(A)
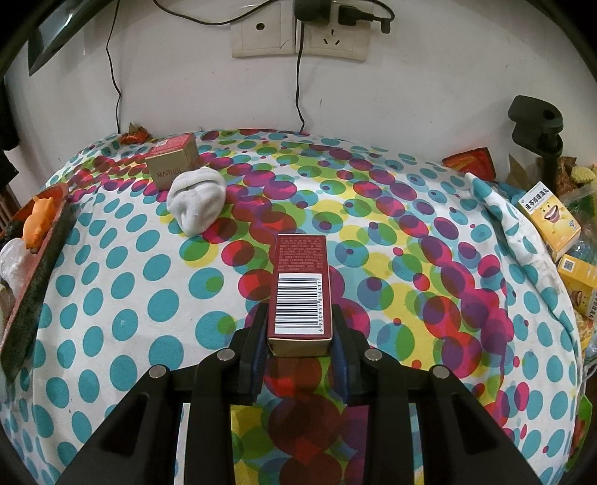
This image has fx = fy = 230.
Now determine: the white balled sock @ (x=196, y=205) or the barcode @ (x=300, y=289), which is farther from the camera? The white balled sock.
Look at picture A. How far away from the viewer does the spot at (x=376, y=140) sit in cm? 27.2 cm.
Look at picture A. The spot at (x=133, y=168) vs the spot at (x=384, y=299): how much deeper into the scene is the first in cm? 11.2 cm.
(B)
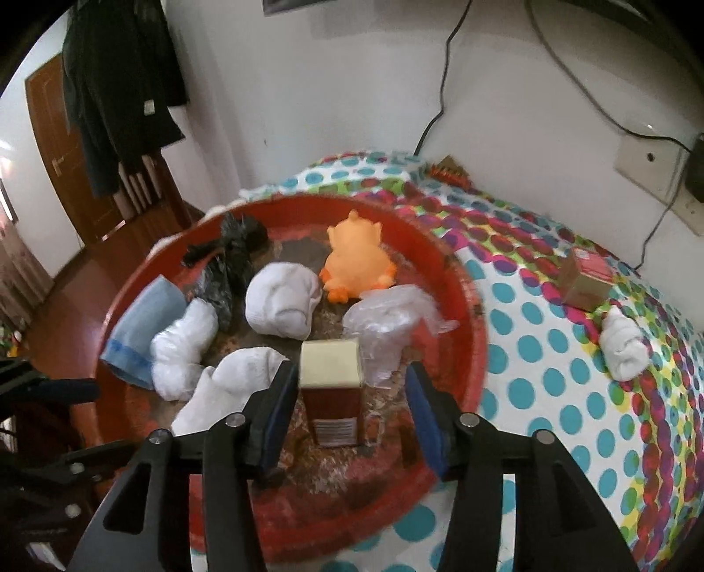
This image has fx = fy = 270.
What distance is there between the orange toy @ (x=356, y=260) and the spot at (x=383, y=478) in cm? 15.2 cm.
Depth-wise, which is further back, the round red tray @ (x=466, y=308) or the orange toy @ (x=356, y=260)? The orange toy.
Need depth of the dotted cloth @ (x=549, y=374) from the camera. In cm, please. 16.4 cm.
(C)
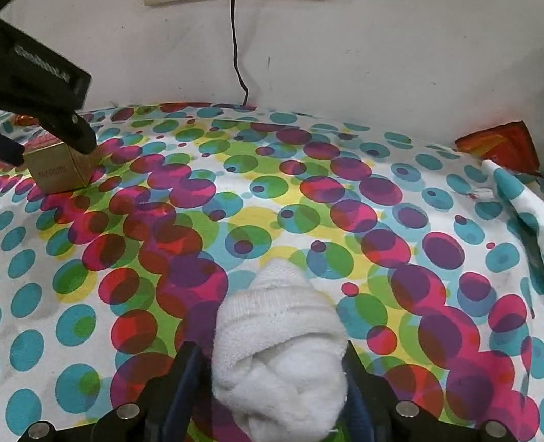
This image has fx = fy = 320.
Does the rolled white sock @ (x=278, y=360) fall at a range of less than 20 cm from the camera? Yes.
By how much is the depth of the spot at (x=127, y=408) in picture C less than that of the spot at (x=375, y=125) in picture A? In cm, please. 18.9 cm.
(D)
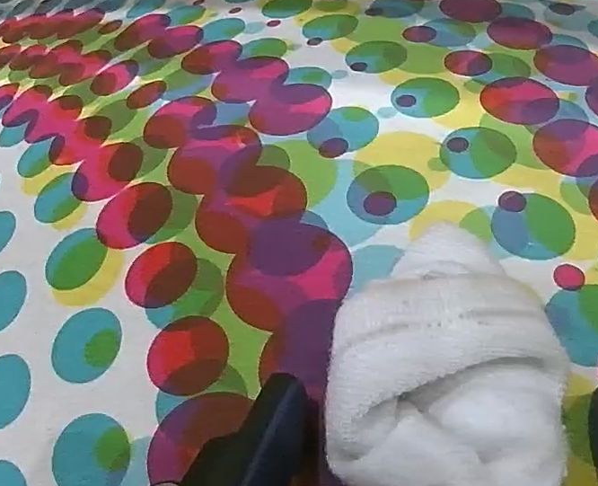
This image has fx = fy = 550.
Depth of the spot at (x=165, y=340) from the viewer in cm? 14.8 cm.
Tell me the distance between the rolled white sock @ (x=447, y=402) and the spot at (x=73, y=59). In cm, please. 26.2 cm.
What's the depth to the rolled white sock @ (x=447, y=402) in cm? 8.7 cm.
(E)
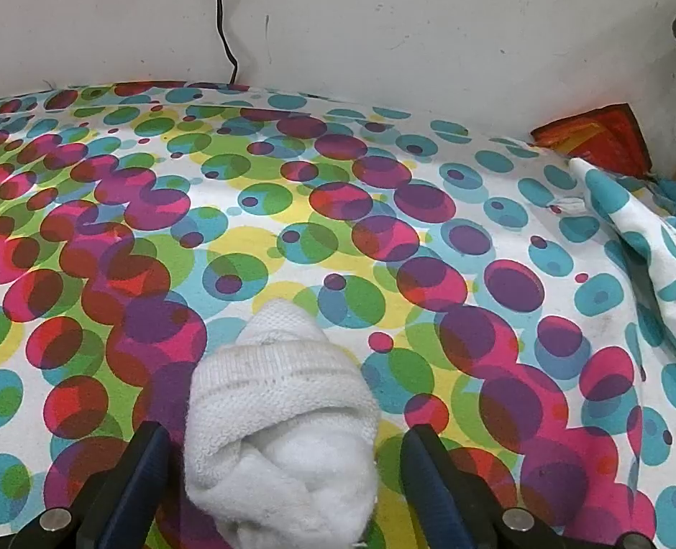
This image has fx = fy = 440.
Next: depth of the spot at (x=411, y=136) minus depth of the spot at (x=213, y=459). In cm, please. 16.8 cm.
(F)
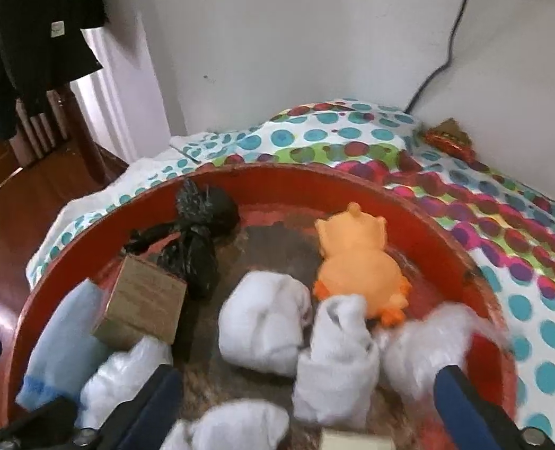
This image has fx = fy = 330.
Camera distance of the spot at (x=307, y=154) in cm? 32.3 cm.
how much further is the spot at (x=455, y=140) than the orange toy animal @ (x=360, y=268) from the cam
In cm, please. 15.0 cm.
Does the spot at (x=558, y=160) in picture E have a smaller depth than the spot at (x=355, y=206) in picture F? No.
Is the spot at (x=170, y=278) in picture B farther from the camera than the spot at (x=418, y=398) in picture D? Yes.
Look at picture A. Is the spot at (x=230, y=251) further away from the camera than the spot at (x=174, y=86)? No.
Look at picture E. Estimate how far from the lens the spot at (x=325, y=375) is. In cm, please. 9.8 cm.
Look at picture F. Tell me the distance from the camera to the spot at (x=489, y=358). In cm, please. 14.1 cm.
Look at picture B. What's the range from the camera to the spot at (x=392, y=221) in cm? 24.6 cm.
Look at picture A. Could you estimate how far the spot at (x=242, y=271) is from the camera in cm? 14.9 cm.
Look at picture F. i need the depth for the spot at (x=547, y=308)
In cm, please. 18.6 cm.
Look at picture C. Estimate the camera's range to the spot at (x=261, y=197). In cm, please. 19.6 cm.
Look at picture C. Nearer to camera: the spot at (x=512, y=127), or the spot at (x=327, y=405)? The spot at (x=327, y=405).
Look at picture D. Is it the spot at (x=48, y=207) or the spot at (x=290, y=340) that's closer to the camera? The spot at (x=290, y=340).
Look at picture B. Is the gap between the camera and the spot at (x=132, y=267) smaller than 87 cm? No.
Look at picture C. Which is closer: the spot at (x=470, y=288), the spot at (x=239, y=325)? The spot at (x=239, y=325).
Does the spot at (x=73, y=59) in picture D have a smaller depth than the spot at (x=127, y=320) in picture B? No.
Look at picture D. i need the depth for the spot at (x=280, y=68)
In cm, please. 21.8 cm.
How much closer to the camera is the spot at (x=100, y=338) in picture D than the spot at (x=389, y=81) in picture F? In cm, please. 22.4 cm.
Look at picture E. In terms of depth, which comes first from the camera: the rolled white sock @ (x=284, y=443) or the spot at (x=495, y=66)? The rolled white sock @ (x=284, y=443).
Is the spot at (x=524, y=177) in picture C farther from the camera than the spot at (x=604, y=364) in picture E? Yes.
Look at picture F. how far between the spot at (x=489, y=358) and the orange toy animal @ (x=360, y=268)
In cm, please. 9.3 cm.
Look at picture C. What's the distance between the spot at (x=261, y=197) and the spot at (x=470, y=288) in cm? 13.5 cm.
